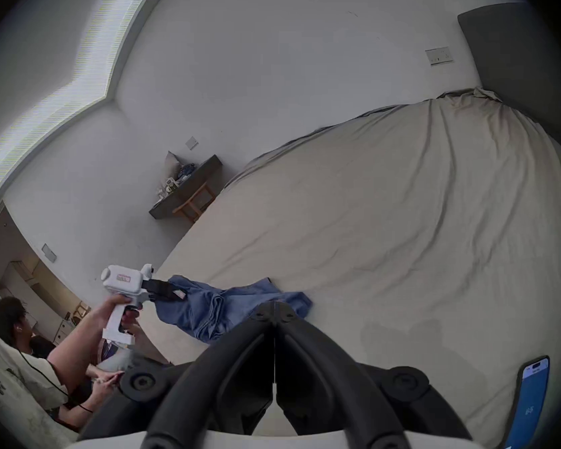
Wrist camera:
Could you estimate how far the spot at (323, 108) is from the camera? Looks like 1.120 m.
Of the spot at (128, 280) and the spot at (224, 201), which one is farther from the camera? I'd go with the spot at (224, 201).
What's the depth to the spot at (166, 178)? The spot at (166, 178) sits about 1.816 m away.
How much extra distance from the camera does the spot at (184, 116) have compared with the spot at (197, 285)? About 1.037 m.
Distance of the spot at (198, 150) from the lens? Its depth is about 1.788 m.
